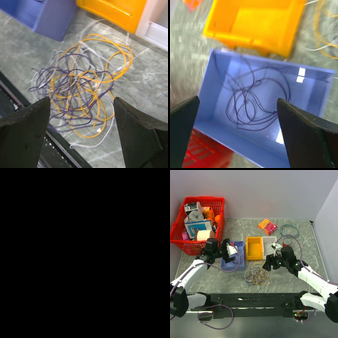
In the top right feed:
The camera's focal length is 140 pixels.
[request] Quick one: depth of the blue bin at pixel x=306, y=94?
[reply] The camera sees the blue bin at pixel x=306, y=94 at a depth of 262 mm.
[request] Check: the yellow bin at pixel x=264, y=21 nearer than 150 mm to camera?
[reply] no
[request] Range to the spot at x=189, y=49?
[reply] The z-distance from the camera to the spot at x=189, y=49 is 412 mm.
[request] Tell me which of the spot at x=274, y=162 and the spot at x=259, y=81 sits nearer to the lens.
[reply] The spot at x=274, y=162 and the spot at x=259, y=81 differ in depth, and the closer of them is the spot at x=274, y=162.
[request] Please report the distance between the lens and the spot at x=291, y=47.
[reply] From the lens, the spot at x=291, y=47 is about 264 mm away.
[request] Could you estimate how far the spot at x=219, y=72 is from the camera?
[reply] The spot at x=219, y=72 has a depth from the camera of 317 mm.
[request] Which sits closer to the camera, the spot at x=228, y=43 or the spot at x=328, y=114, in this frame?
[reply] Looking at the spot at x=228, y=43 and the spot at x=328, y=114, what sits nearer the lens is the spot at x=328, y=114.
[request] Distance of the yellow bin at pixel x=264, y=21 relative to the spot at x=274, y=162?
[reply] The direct distance between the spot at x=274, y=162 and the yellow bin at pixel x=264, y=21 works out to 292 mm.
